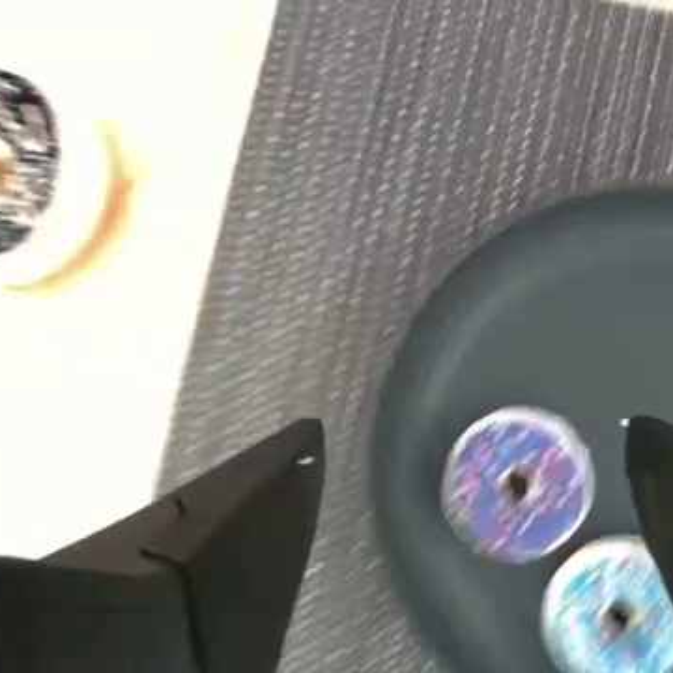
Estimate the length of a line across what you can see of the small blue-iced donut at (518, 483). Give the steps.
Real size: about 5.0 cm
Edges: (475, 422), (558, 547)
Size in the image = sqrt((558 - 475)^2 + (547 - 422)^2) = 150 px
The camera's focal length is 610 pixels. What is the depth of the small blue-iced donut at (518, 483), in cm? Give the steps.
Distance = focal length * real size / size in the image = 610 * 5.0 / 150 = 20.3 cm
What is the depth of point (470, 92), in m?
0.240
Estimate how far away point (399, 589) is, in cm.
20.7
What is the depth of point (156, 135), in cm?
24.7
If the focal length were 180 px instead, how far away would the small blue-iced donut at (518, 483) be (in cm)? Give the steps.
Distance = focal length * real size / size in the image = 180 * 5.0 / 150 = 6.0 cm
